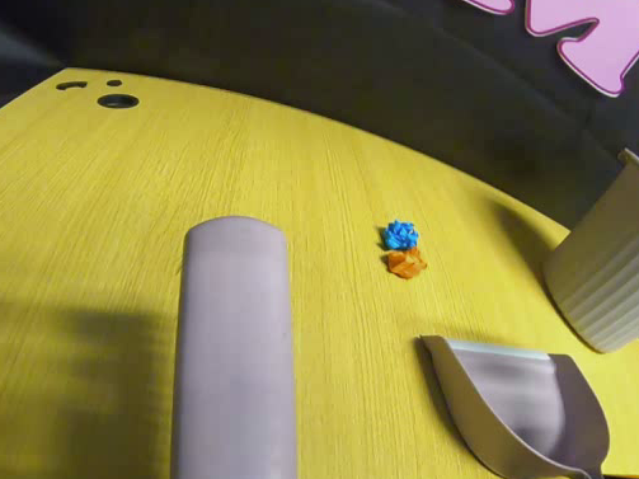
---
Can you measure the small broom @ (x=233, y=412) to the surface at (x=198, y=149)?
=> Approximately 37.6 centimetres.
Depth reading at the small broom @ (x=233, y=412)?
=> Maybe 9.9 centimetres.
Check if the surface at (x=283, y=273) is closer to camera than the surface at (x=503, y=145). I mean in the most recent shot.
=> Yes
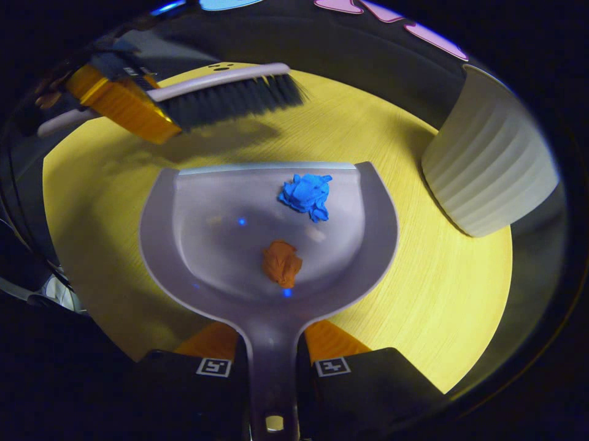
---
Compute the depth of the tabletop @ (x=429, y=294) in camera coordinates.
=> It's roughly 14.8 centimetres from the lens.
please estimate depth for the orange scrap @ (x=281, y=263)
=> Roughly 14.2 centimetres.
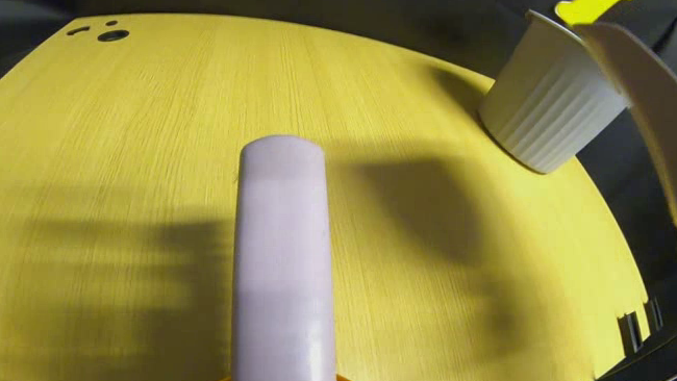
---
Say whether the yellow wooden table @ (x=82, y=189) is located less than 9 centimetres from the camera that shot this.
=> No
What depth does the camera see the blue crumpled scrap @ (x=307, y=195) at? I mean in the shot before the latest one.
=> 16.2 centimetres or so.
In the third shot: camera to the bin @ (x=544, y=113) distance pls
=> The bin @ (x=544, y=113) sits about 38.6 centimetres away.
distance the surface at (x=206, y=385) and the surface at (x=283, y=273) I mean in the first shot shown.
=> Close to 5.1 centimetres.
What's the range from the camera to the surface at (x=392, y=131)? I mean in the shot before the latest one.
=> Approximately 28.9 centimetres.
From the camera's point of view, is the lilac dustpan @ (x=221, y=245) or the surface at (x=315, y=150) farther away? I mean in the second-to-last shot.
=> the surface at (x=315, y=150)
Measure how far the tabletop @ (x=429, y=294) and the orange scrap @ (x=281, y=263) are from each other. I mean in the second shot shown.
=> Looks like 15.5 centimetres.
